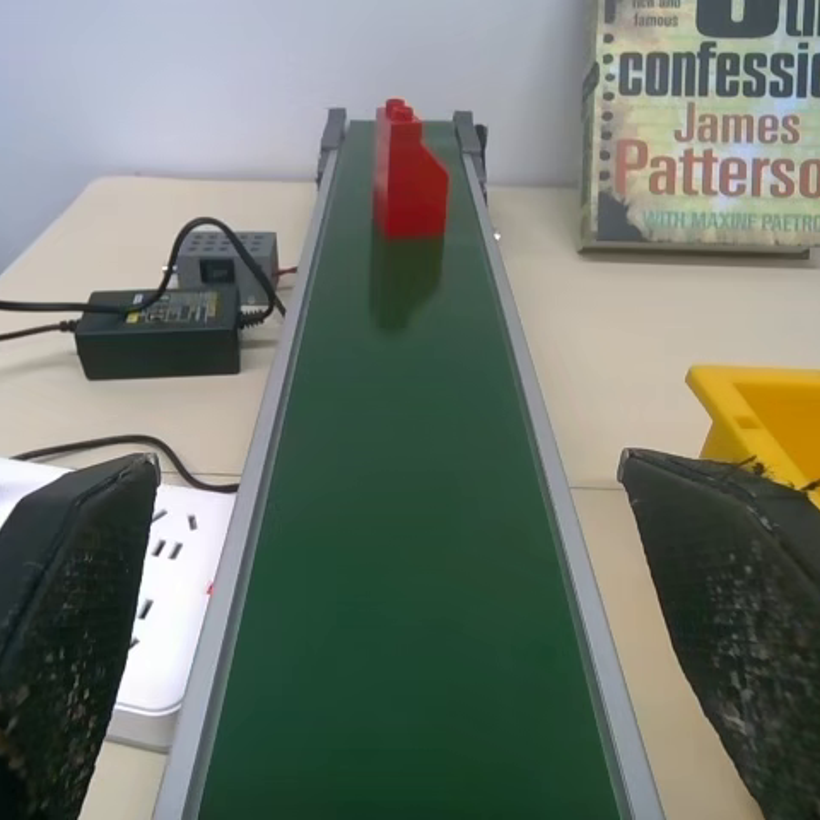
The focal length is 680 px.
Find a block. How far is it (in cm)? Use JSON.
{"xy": [410, 178], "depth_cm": 34.0}
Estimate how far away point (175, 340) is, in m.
0.374
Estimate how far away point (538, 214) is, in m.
0.574
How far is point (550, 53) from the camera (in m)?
0.582
